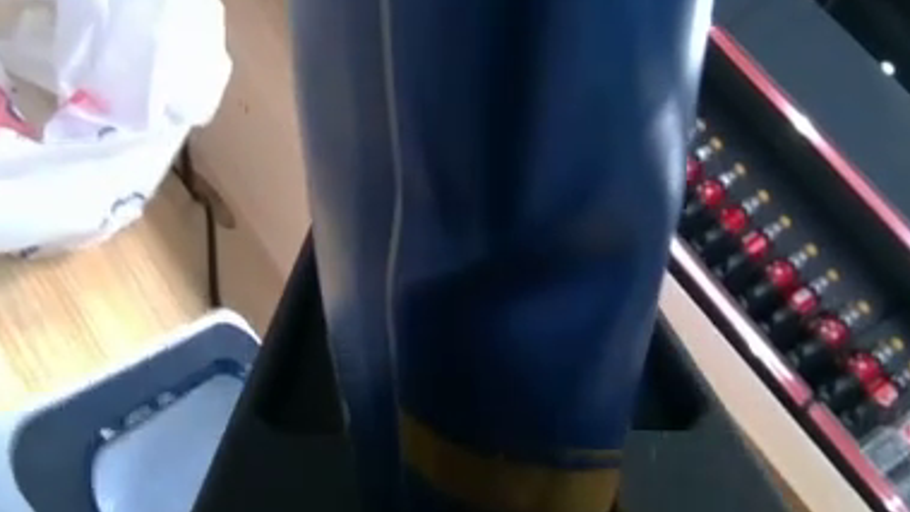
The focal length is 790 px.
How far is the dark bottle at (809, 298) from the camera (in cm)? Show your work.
Physical span ≈ 20.7 cm
Opposite edges: (772, 340), (834, 272)
Span in pixels = √((834 − 772)² + (340 − 272)²) = 92 px
Depth = focal length × physical span ÷ span in pixels = 790 × 20.7 ÷ 92 = 177.8 cm
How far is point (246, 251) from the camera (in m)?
0.477
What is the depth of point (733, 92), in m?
1.862
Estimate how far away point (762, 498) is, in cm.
7.0
